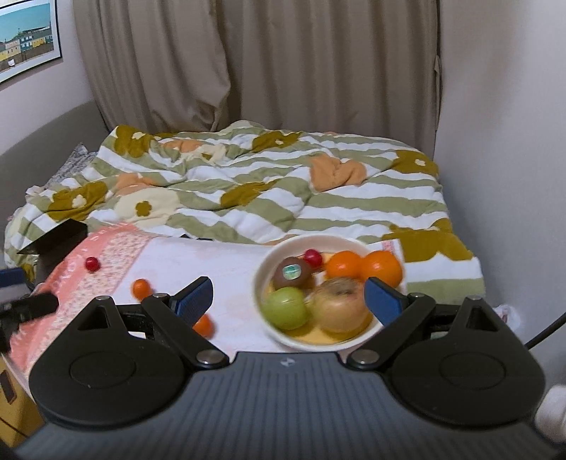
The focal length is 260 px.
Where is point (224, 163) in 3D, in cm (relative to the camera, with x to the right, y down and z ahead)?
(-28.0, -25.3, 114.0)

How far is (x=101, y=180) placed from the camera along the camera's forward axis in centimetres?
101.0

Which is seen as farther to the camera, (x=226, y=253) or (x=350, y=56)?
(x=350, y=56)

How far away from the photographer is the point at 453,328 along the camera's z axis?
0.064 metres

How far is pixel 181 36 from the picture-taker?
1076mm

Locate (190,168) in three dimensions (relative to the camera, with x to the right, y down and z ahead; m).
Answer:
(-0.411, -0.218, 1.064)

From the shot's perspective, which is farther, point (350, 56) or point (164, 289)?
point (350, 56)

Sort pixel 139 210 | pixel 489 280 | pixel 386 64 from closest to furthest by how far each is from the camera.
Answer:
pixel 489 280
pixel 139 210
pixel 386 64

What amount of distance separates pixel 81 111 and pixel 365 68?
5.796 feet

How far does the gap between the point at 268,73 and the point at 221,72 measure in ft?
0.845

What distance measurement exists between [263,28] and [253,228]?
42.52 inches

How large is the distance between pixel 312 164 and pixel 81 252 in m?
0.797

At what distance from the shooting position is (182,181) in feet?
3.410

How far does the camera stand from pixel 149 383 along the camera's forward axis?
0.043 metres

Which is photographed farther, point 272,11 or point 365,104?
point 365,104

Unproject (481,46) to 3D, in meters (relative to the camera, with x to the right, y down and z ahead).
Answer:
(0.689, -0.613, 0.585)

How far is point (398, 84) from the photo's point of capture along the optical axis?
1.181 metres

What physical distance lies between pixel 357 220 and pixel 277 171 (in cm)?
38.8

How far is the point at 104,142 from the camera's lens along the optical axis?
43.44 inches

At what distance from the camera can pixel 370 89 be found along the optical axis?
1.232 metres

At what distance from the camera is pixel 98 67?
1.216 metres

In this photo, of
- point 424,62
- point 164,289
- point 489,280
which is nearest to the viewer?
point 164,289

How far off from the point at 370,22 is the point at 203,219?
118.8 centimetres
